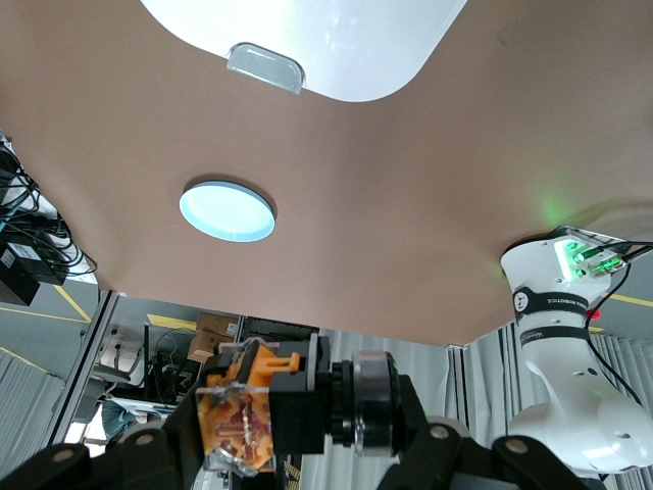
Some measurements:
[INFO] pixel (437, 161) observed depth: 24.4 in
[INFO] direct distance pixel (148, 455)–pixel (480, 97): 21.2 in
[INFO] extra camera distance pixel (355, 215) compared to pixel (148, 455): 26.1 in
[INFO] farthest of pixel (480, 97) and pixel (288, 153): Pixel (288, 153)
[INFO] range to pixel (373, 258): 35.4 in
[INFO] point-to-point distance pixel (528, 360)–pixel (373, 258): 14.5 in
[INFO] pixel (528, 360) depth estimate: 27.6 in
